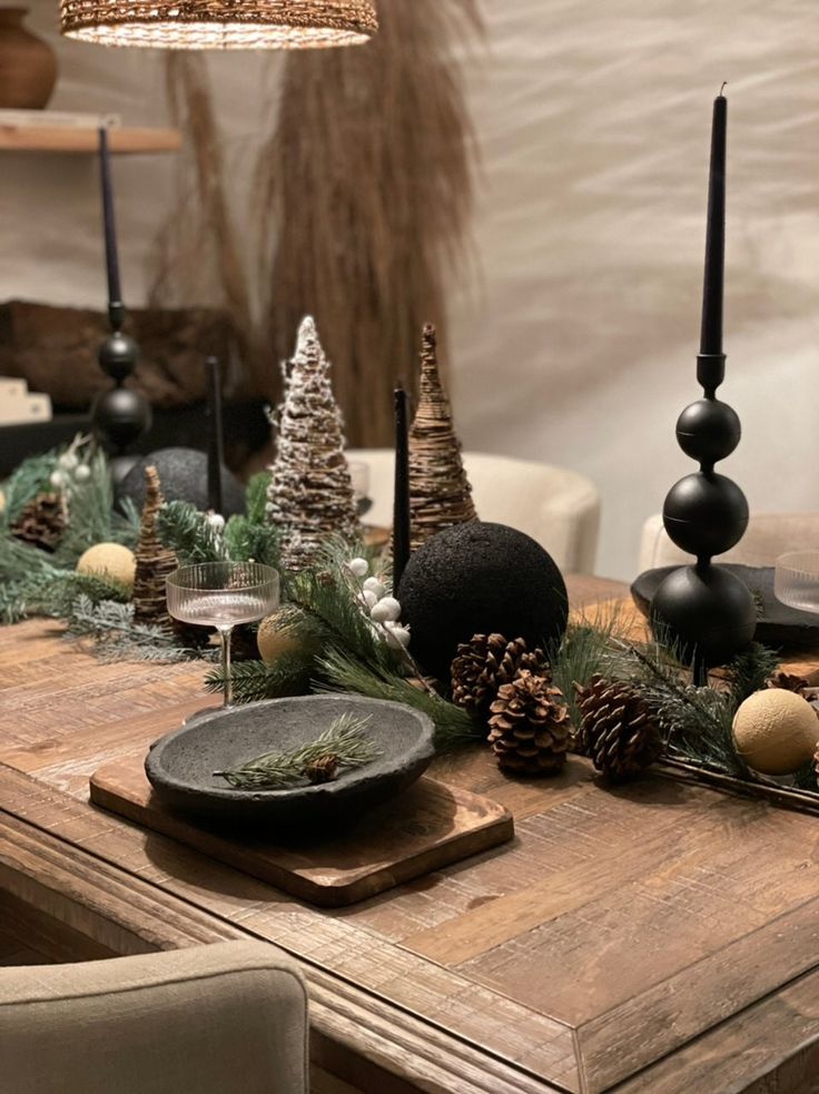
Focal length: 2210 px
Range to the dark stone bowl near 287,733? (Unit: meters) 1.848
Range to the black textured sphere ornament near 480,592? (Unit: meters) 1.978
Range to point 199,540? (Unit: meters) 2.191
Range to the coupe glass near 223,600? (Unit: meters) 1.942
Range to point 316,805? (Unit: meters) 1.682
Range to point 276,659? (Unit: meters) 2.014
